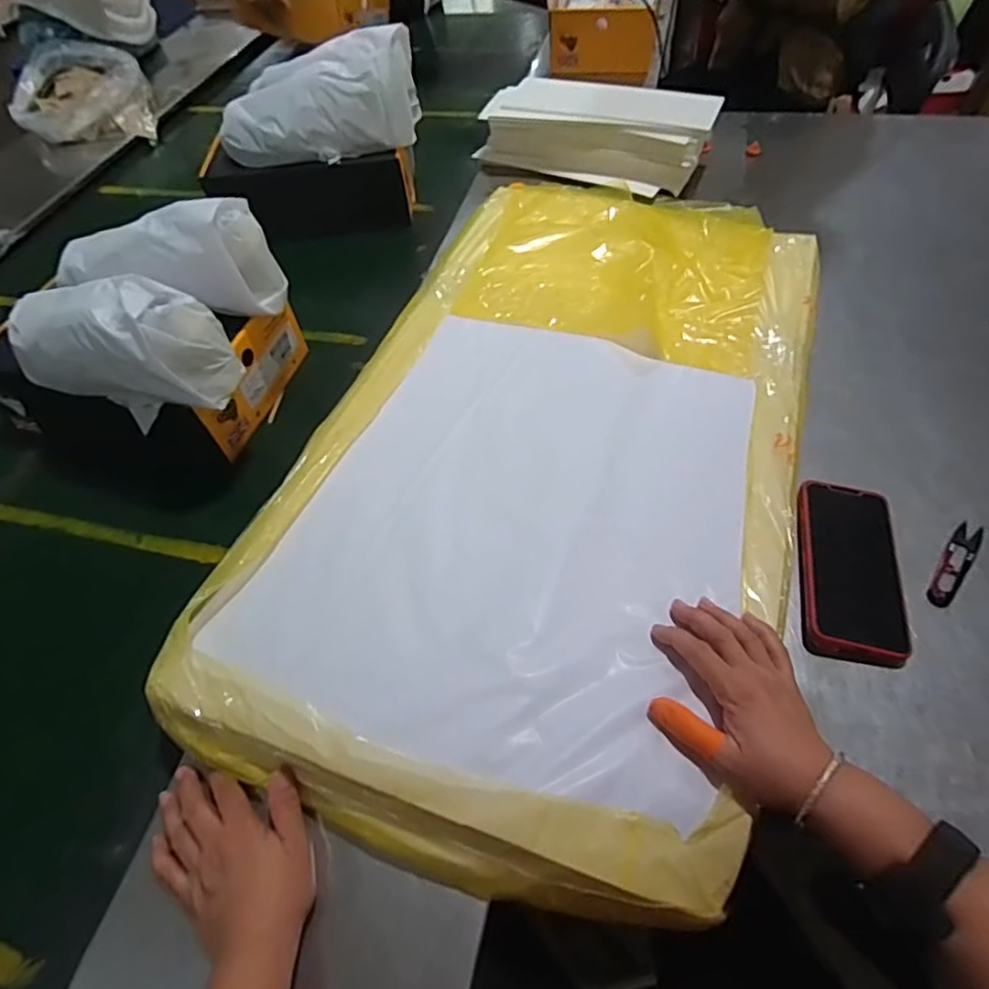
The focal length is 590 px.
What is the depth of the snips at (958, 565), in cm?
54.2
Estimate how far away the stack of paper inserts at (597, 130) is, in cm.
94.9
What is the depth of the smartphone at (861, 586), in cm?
53.5
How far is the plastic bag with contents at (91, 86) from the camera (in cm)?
124.4
